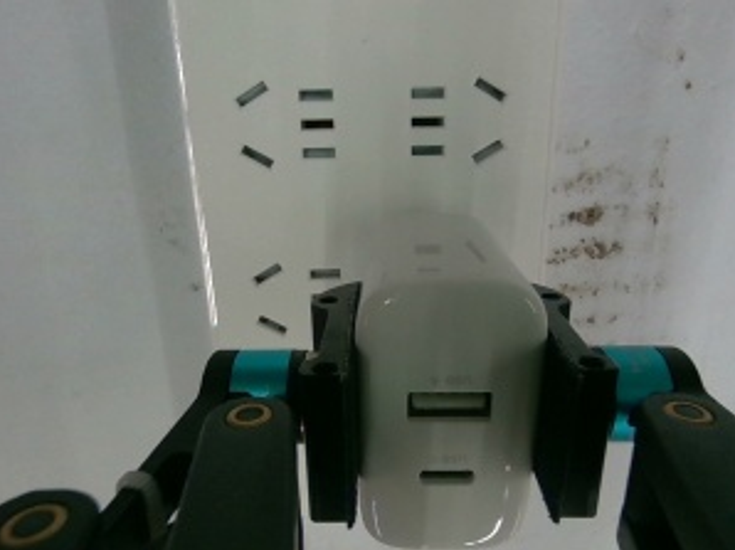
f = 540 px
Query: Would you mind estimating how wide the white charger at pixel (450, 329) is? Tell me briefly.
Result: Around 1.1 inches, I'd say.
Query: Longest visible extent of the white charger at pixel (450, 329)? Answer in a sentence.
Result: It's about 2.9 inches long.
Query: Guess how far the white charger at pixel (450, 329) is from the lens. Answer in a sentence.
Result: That's 3.3 inches.
